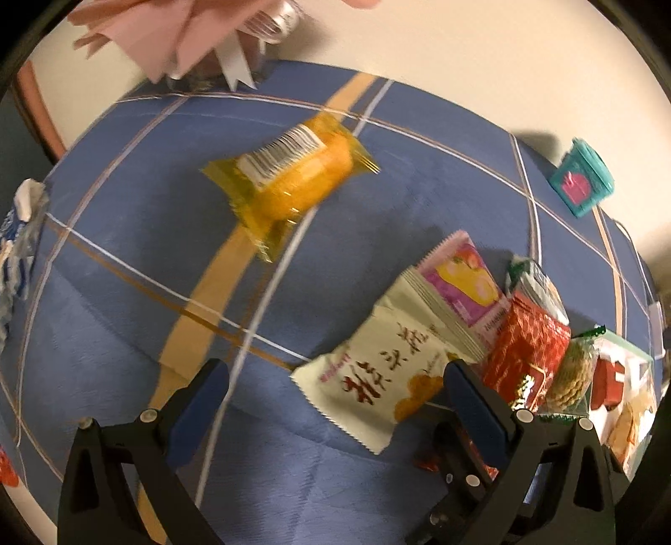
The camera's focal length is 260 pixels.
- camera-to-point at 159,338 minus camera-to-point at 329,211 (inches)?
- approx. -1.7 in
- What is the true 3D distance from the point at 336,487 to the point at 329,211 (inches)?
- approx. 6.8 in
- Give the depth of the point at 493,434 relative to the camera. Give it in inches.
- approx. 2.4 in
